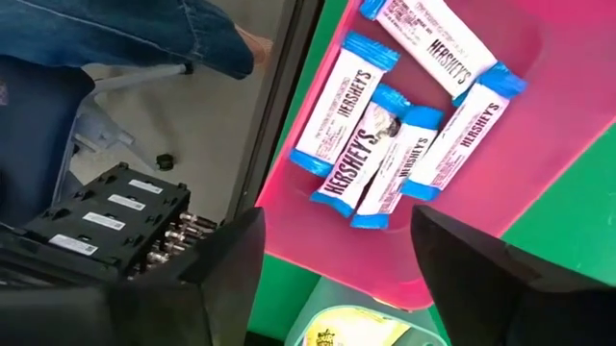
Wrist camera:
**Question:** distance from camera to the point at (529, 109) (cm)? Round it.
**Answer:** 18 cm

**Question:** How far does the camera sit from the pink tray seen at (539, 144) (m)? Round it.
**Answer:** 0.16 m

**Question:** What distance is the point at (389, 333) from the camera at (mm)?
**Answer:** 267 mm

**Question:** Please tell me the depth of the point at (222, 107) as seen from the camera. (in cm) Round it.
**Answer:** 101 cm

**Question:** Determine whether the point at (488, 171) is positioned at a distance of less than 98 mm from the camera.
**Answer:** nope

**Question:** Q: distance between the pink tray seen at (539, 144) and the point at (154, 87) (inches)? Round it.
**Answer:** 43 in

